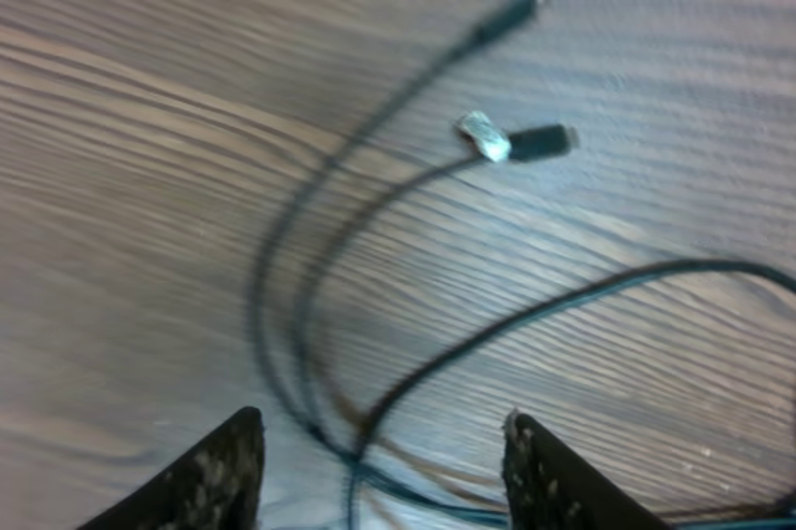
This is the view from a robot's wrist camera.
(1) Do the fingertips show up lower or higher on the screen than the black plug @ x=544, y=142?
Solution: lower
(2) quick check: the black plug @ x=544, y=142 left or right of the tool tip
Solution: right
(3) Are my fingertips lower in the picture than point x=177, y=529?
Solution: no
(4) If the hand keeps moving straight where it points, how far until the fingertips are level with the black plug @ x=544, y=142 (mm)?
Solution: 128
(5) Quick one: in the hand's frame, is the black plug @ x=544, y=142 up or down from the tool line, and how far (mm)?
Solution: up by 32
